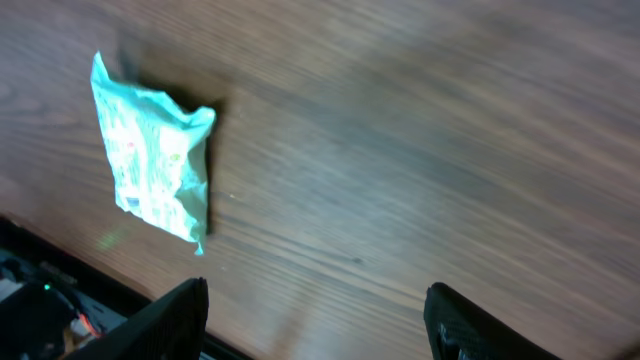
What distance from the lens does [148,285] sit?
34.1cm

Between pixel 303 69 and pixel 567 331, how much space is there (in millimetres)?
207

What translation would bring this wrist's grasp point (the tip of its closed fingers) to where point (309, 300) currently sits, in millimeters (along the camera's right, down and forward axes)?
(-6, 61, 159)

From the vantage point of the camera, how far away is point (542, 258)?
6.50 inches

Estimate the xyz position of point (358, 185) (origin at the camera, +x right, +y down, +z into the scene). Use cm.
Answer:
(2.3, 0.4, 18.2)

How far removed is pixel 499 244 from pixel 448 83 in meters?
0.091

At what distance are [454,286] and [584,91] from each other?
124 mm

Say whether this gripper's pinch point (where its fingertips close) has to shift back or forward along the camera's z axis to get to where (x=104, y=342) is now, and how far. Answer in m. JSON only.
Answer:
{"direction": "back", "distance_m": 0.036}

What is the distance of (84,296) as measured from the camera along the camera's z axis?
349 mm

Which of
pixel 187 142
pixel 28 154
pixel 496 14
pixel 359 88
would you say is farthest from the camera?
pixel 28 154

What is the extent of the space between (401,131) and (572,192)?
0.080 metres

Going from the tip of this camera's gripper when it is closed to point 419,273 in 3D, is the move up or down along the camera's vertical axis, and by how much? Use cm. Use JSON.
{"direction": "down", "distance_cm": 2.4}

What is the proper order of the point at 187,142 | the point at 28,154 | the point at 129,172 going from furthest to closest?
the point at 28,154, the point at 129,172, the point at 187,142

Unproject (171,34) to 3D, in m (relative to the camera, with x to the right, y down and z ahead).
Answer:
(-0.079, -0.078, 0.175)

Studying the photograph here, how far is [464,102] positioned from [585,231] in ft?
0.280

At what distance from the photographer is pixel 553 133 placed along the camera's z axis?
0.134m

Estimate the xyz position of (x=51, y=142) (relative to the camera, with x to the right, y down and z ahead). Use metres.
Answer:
(-0.224, -0.030, 0.270)

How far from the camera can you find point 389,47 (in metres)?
0.140

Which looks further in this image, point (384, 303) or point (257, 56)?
point (384, 303)

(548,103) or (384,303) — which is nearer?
(548,103)

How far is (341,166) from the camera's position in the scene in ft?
0.591

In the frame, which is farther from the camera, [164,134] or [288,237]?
[288,237]

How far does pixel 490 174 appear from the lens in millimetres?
153

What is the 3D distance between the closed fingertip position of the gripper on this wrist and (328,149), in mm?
97

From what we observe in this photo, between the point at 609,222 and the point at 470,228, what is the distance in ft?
0.188

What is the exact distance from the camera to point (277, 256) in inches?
9.47

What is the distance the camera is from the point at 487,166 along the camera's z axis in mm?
151
